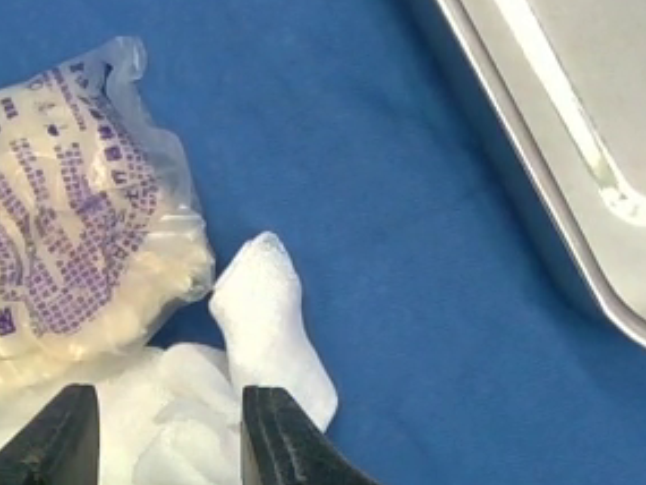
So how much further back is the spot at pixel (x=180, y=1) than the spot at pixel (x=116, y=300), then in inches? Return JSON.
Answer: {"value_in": 1.7}
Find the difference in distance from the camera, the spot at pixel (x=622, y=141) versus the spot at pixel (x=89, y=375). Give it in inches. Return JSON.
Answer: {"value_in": 2.0}
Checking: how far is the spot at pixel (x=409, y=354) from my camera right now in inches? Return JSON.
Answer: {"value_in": 10.0}
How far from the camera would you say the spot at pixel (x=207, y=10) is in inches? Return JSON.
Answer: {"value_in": 10.3}
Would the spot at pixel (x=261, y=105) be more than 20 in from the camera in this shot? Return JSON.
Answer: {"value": false}
